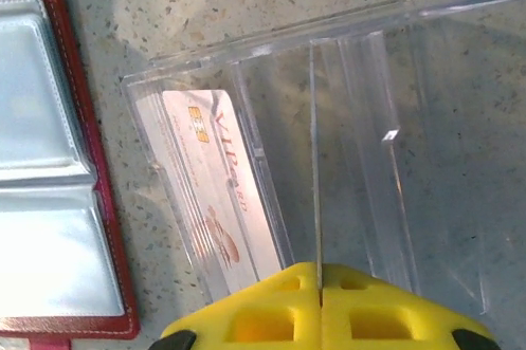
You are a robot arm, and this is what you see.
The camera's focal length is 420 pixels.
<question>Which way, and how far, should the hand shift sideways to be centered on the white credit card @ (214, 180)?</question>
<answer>3.9 cm to the left</answer>
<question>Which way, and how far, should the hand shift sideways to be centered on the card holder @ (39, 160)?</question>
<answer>10.7 cm to the left</answer>
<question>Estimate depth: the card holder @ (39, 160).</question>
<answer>15.7 cm</answer>
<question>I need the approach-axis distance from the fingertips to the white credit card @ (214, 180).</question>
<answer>6.1 cm</answer>
